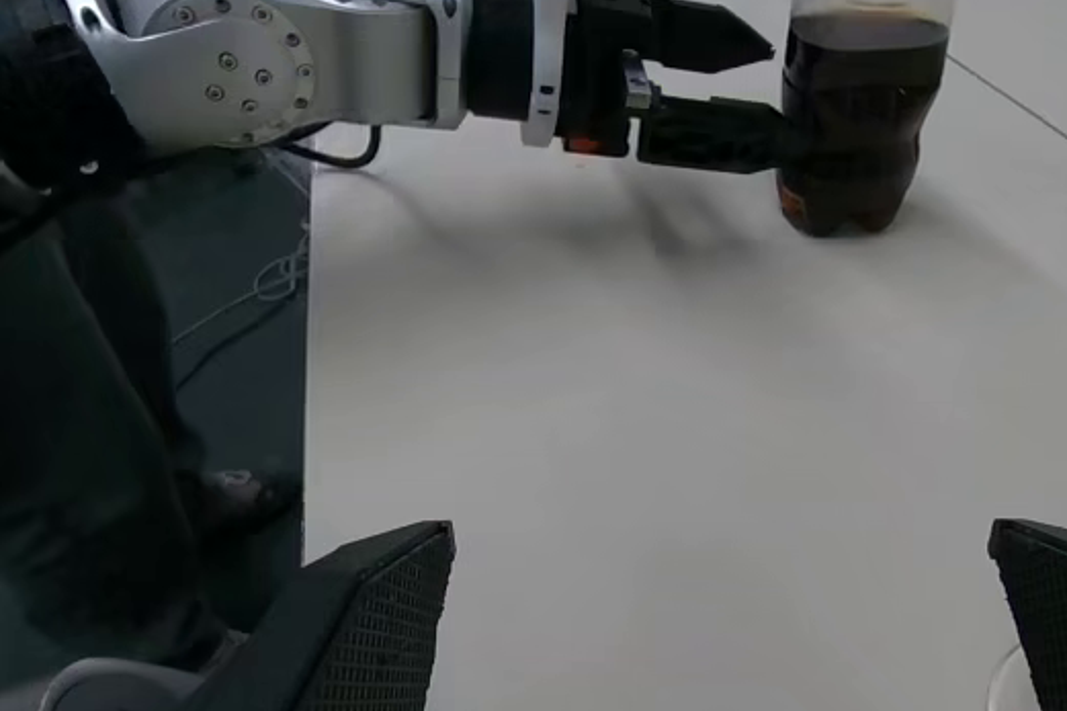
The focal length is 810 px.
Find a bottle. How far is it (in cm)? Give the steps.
Pixel: (867, 37)
Opposite edges: (784, 92), (926, 112)
Span in the image = √((926 - 784)² + (112 - 92)²) = 143 px
Real span ≈ 5.8 cm
Depth = focal length · real span / span in the image = 810 · 5.8 / 143 = 32.9 cm
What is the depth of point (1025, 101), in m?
0.454
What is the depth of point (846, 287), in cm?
35.6
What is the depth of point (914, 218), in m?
0.387
